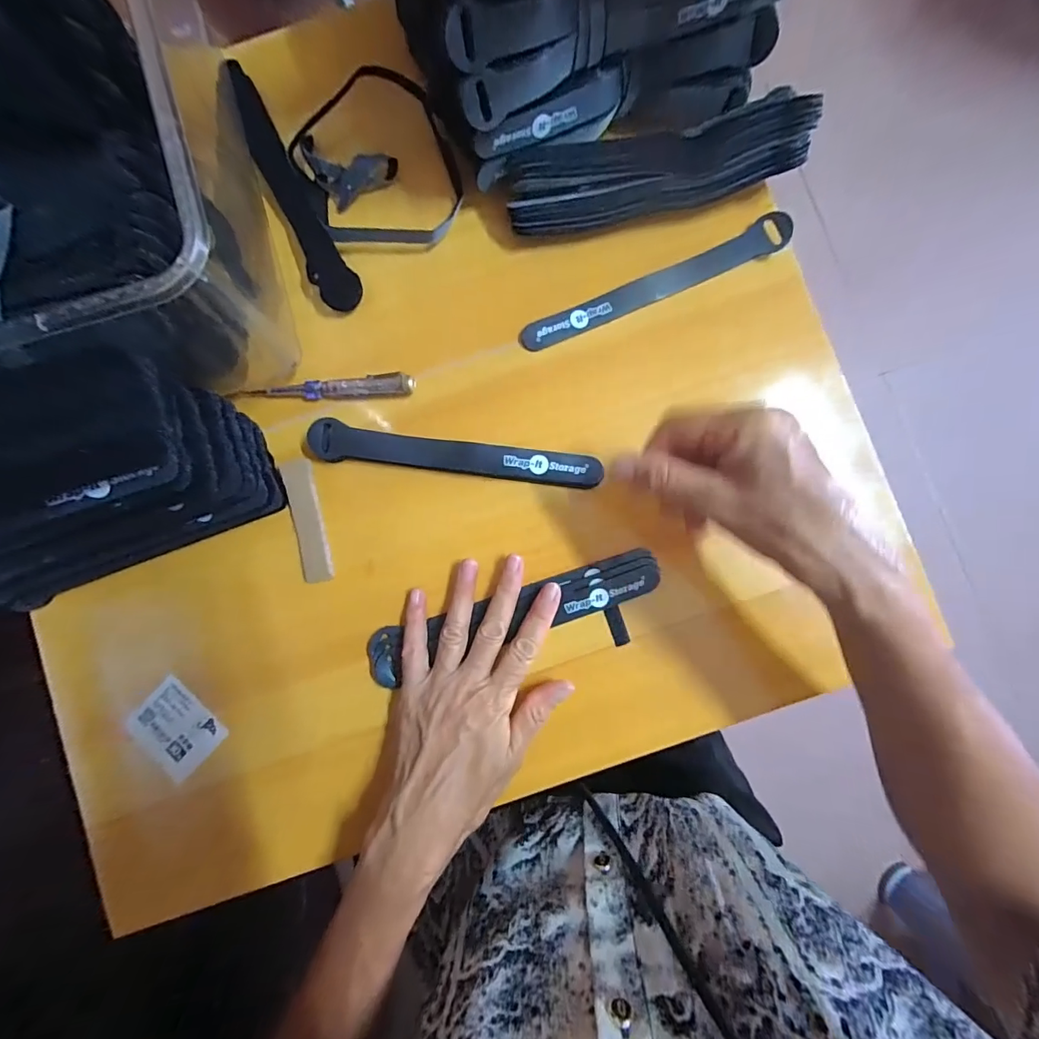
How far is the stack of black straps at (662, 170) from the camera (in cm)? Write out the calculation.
Edges: (507, 202), (818, 124)
Physical size ≈ 22.0 cm
Size in pixels = √((818 − 507)² + (202 − 124)²) = 321 px
Focal length ≈ 460 px
Depth = focal length × physical size / size in pixels = 460 × 22.0 / 321 = 31.5 cm
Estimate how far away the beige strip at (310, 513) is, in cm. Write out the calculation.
Edges: (293, 459), (321, 582)
Physical size ≈ 8.9 cm
Size in pixels = √((321 − 293)² + (582 − 459)²) = 126 px
Depth = focal length × physical size / size in pixels = 460 × 8.9 / 126 = 32.5 cm
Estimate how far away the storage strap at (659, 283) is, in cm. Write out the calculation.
Edges: (523, 348), (793, 222)
Physical size ≈ 21.4 cm
Size in pixels = √((793 − 523)² + (348 − 222)²) = 298 px
Depth = focal length × physical size / size in pixels = 460 × 21.4 / 298 = 33.0 cm
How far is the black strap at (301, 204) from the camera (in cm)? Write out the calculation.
Edges: (225, 66), (357, 308)
Physical size ≈ 20.2 cm
Size in pixels = √((357 − 225)² + (308 − 66)²) = 276 px
Depth = focal length × physical size / size in pixels = 460 × 20.2 / 276 = 33.7 cm
